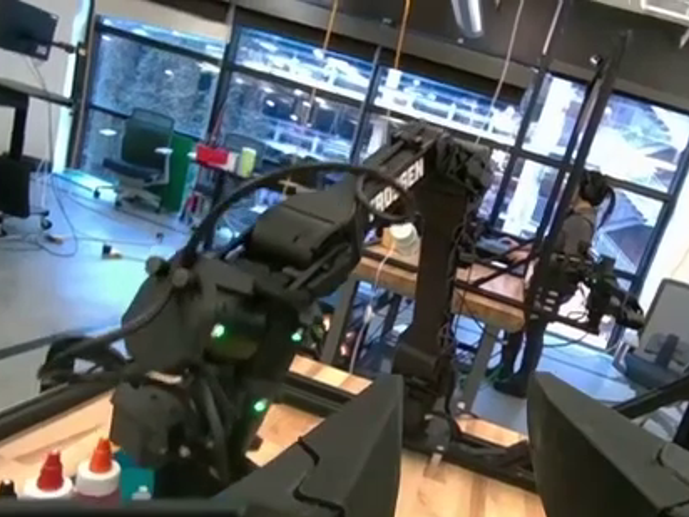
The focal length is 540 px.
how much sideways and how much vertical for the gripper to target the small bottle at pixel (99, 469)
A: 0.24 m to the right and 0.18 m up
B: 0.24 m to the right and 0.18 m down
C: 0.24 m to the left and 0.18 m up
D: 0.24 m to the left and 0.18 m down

D: 0.24 m to the left and 0.18 m down

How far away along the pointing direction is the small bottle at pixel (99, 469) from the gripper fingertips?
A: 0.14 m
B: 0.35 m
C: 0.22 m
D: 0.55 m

C: 0.22 m

